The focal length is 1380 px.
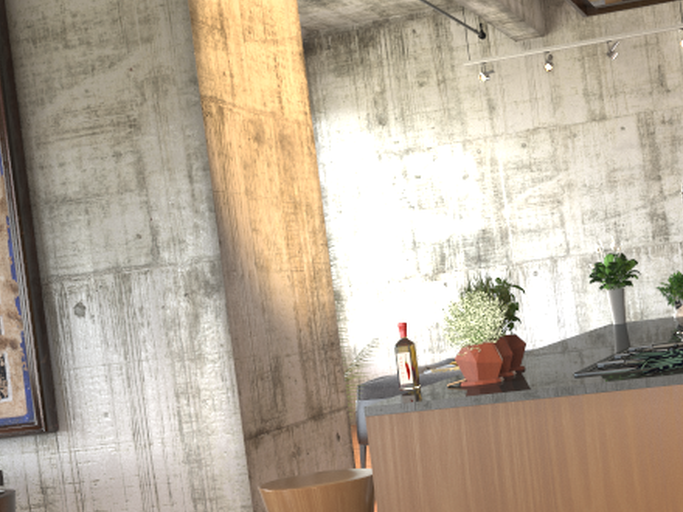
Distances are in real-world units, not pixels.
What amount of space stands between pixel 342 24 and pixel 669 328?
41.3 feet

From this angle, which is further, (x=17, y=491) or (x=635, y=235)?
(x=635, y=235)

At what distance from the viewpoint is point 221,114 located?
6.95m

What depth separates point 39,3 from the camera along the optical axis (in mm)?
7035

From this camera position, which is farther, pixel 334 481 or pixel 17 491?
pixel 17 491

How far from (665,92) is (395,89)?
351 cm

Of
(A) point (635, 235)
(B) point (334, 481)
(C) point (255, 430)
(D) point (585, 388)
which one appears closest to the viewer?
(D) point (585, 388)

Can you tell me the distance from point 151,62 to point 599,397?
393 centimetres

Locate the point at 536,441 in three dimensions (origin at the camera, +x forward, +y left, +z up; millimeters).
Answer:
(3532, -506, -482)

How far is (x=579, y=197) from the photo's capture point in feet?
56.7

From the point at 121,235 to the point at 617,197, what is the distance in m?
11.2

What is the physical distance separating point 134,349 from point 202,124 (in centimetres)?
116

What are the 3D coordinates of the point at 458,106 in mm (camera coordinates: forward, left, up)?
(17815, -1521, 1933)

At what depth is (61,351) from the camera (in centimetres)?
701

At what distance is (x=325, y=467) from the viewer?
7.62 m

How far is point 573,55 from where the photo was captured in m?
17.3

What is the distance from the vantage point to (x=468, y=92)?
17.8 metres

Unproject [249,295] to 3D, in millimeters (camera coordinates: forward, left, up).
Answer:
(6966, 461, -201)

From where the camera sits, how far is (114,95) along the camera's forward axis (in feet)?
22.6

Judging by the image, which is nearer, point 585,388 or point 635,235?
point 585,388

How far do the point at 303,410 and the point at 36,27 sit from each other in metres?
2.40

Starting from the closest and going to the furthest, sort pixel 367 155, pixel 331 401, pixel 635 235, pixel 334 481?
pixel 334 481
pixel 331 401
pixel 635 235
pixel 367 155

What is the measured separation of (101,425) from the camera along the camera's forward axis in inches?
273
